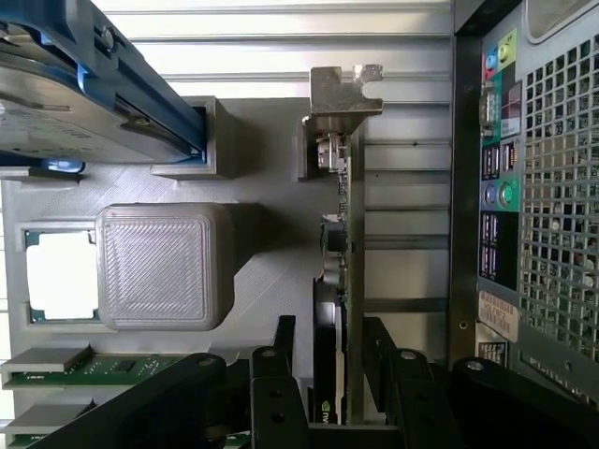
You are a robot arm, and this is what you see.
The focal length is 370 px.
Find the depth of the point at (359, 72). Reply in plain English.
The point at (359, 72) has a depth from the camera of 0.095 metres.
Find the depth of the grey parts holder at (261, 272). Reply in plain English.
The grey parts holder at (261, 272) has a depth from the camera of 0.222 metres.
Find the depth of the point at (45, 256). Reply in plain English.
The point at (45, 256) has a depth from the camera of 0.208 metres.
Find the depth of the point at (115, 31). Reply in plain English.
The point at (115, 31) has a depth from the camera of 0.095 metres.
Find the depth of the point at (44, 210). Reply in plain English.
The point at (44, 210) has a depth from the camera of 0.220 metres.
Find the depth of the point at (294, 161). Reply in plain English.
The point at (294, 161) has a depth from the camera of 0.218 metres.
